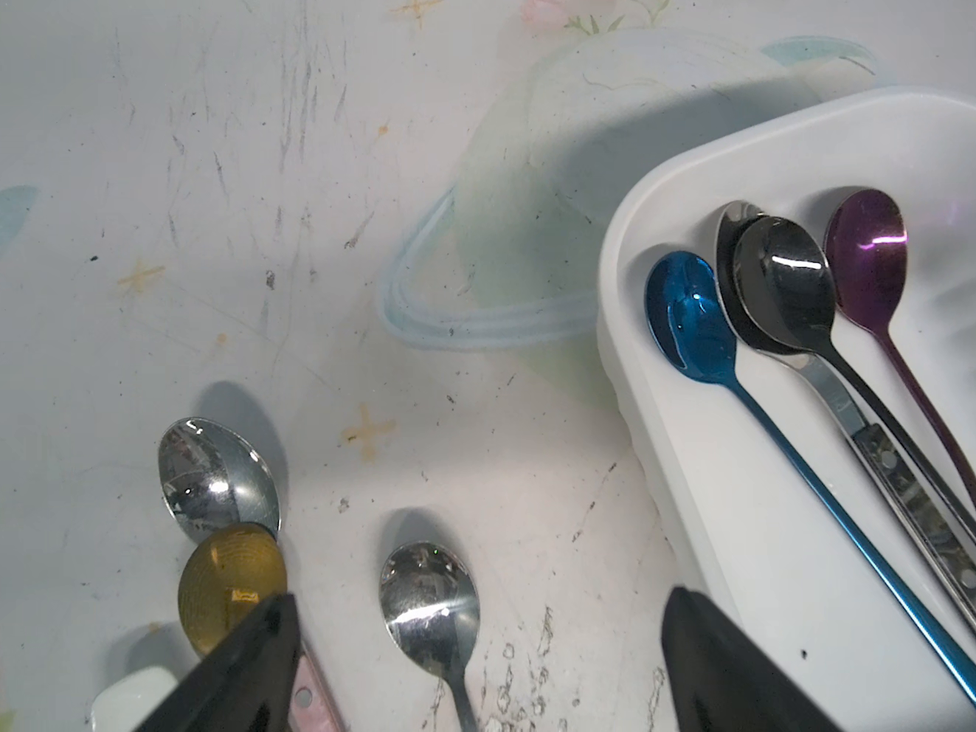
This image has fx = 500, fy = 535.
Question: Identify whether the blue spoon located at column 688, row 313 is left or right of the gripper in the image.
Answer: Right

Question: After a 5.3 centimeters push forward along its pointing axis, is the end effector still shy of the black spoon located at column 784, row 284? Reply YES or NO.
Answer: YES

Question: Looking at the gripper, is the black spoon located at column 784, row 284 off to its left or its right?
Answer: Right

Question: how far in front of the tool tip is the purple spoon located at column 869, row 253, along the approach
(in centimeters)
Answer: 13 centimeters

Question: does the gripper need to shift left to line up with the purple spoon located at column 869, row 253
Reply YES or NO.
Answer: NO

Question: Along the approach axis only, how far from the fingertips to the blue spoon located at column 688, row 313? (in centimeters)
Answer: 11 centimeters

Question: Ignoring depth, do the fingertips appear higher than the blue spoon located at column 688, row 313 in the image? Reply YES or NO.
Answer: NO

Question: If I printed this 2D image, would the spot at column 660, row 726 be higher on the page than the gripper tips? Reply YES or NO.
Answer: NO

